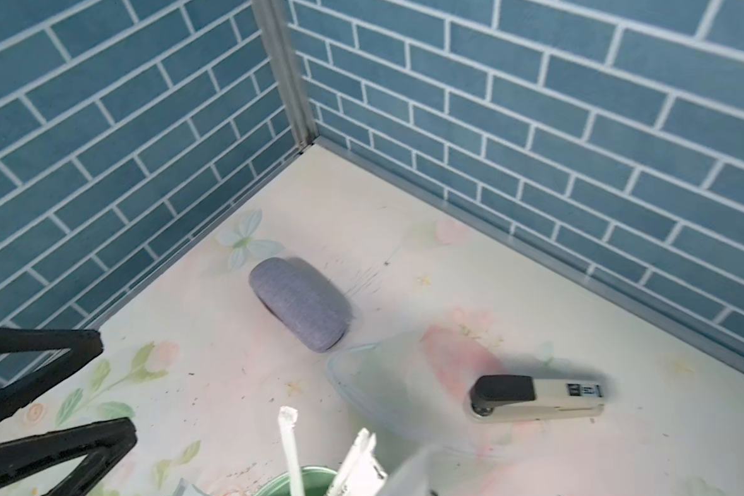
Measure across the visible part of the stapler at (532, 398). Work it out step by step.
Physical size ~ 15.0 cm
Opposite edges: (469, 398), (604, 398)
Size in pixels = 604 - 469 = 135 px
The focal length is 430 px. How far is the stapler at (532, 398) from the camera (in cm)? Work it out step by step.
Distance from the camera = focal length * physical size / size in pixels = 430 * 15.0 / 135 = 47.8 cm
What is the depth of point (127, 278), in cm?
67.3
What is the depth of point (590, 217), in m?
0.560
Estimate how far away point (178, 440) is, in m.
0.503
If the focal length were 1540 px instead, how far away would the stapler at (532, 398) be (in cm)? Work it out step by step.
Distance from the camera = focal length * physical size / size in pixels = 1540 * 15.0 / 135 = 171.1 cm
